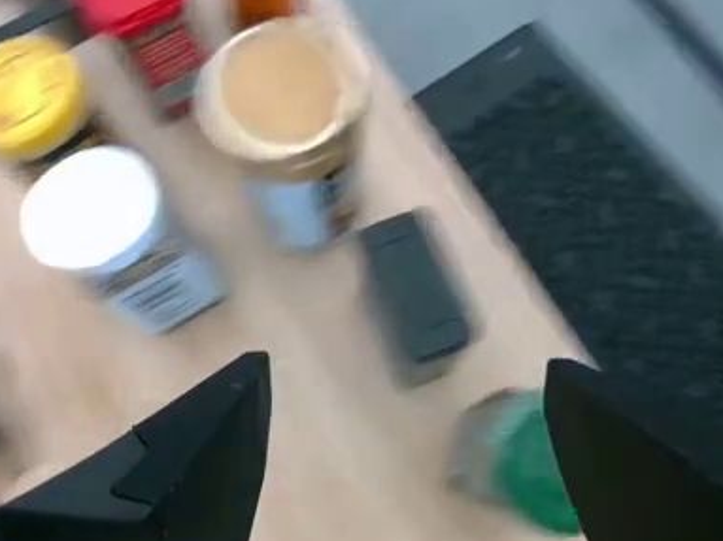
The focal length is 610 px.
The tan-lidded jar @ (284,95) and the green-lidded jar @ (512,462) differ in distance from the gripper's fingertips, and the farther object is the tan-lidded jar.
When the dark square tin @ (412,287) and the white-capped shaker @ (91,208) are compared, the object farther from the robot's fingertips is the white-capped shaker.
